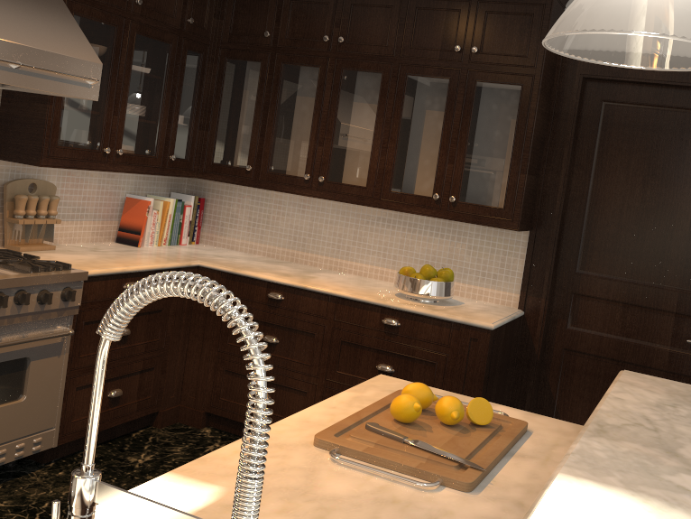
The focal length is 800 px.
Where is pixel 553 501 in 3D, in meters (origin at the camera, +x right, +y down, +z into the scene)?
(0.32, 0.37, 1.23)

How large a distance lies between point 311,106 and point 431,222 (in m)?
0.94

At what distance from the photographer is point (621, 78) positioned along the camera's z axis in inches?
158

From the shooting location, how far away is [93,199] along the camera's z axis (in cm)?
450

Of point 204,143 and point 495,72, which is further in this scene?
point 204,143

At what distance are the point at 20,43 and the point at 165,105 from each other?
4.32 ft

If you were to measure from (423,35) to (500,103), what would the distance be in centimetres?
57

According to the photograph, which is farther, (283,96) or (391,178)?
(283,96)

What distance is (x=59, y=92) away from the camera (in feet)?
11.0

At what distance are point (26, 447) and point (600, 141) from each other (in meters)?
3.14

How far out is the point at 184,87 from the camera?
14.9ft

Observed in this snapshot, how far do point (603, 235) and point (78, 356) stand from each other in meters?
2.69

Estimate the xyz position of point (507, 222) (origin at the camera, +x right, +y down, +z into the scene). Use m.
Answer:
(0.82, -0.19, 4.00)

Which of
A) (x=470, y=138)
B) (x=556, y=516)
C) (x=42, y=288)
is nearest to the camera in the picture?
(x=556, y=516)

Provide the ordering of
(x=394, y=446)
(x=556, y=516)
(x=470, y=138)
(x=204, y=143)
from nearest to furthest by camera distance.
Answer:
(x=556, y=516) < (x=394, y=446) < (x=470, y=138) < (x=204, y=143)

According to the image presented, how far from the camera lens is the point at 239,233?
5.06 metres

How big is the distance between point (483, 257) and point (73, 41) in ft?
7.70

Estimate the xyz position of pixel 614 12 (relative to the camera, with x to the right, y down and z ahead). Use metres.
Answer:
(0.41, -0.38, 1.18)

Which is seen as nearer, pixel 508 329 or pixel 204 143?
pixel 508 329

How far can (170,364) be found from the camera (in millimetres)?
4396

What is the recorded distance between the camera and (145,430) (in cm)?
435

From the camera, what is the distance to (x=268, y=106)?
15.0 feet

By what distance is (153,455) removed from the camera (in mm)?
4041
